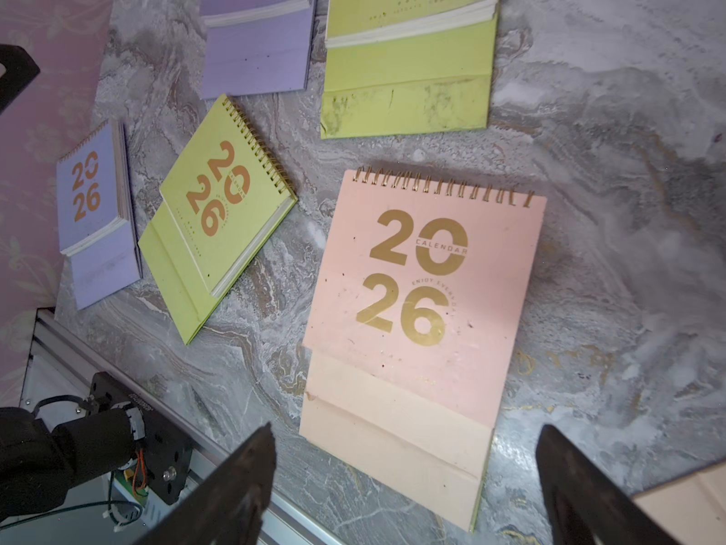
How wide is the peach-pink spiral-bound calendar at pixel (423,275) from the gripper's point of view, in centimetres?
14.5 cm.
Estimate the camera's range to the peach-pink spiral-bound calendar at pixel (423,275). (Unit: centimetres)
20.8 cm.
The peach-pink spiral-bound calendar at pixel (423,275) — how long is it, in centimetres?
21.6 cm.
